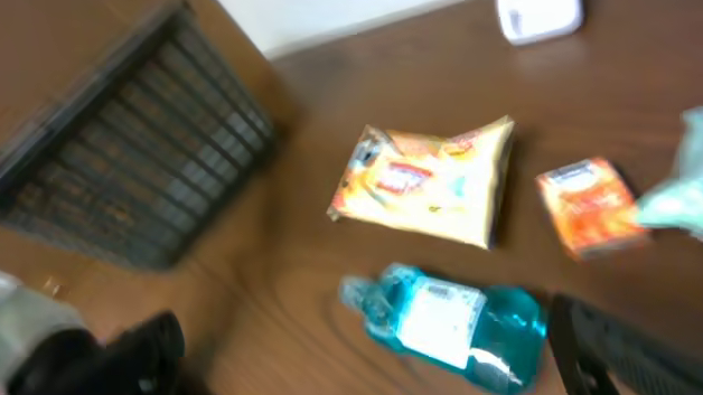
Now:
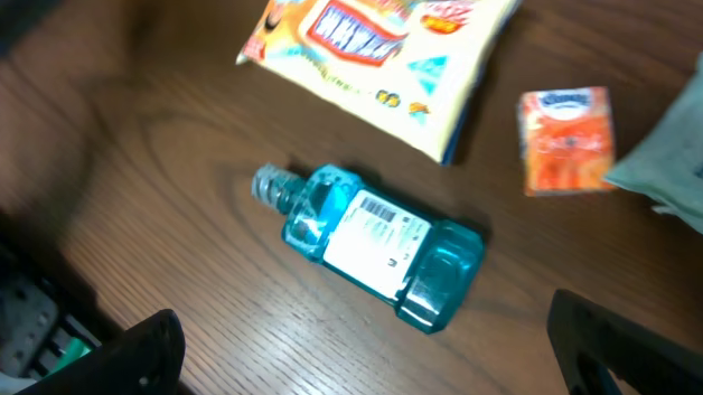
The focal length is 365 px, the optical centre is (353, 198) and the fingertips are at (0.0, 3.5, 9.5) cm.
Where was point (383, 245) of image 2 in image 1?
[447, 317]
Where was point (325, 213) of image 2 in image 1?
[398, 304]
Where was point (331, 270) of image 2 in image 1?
[411, 353]
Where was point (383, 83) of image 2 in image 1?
[429, 202]
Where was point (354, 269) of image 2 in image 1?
[427, 344]
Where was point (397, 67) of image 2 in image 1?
[437, 188]
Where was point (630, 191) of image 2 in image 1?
[664, 229]
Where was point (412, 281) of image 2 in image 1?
[478, 346]
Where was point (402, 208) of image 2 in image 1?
[460, 288]
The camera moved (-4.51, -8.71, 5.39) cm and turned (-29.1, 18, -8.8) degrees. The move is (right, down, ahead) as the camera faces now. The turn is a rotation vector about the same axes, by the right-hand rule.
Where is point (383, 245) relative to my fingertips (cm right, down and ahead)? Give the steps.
Match in image 1: (447, 317)
Lens distortion: small
Corrected for the turn = (447, 317) rotated by (29.1, -18, 8.8) degrees = (323, 129)
Disparity in y = 129 - 245 = -116 px
Pixels from centre = 129 - 198 = -69 px
Depth = (focal length * move down - pixels from centre * move ahead) / disparity = (365 * (-8.71) - (-69) * 5.39) / (-116) = (-3179.15 - (-371.91)) / (-116) = -2807.24 / (-116) = 24.2 cm
Right of the camera = (x - centre x) * depth / focal length = (383 - 353) * 24.2 / 365 = 2.0 cm
Down from the camera = (y - centre y) * depth / focal length = (245 - 198) * 24.2 / 365 = 3.1 cm
From the fingertips = (right, down, depth) - fingertips = (2.0, 3.1, 24.2) - (0.0, 3.5, 9.5) = (2.0, -0.4, 14.7) cm
Is that point where the fingertips would close? no
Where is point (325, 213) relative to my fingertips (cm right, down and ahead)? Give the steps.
Match in image 1: (398, 304)
Lens distortion: small
Corrected for the turn = (398, 304) rotated by (29.1, -18, 8.8) degrees = (278, 110)
Disparity in y = 110 - 213 = -103 px
Pixels from centre = 110 - 198 = -88 px
Depth = (focal length * move down - pixels from centre * move ahead) / disparity = (365 * (-8.71) - (-88) * 5.39) / (-103) = (-3179.15 - (-474.32)) / (-103) = -2704.83 / (-103) = 26.3 cm
Right of the camera = (x - centre x) * depth / focal length = (325 - 353) * 26.3 / 365 = -2.0 cm
Down from the camera = (y - centre y) * depth / focal length = (213 - 198) * 26.3 / 365 = 1.1 cm
From the fingertips = (right, down, depth) - fingertips = (-2.0, 1.1, 26.3) - (0.0, 3.5, 9.5) = (-2.0, -2.4, 16.8) cm
Is that point where the fingertips would close? no
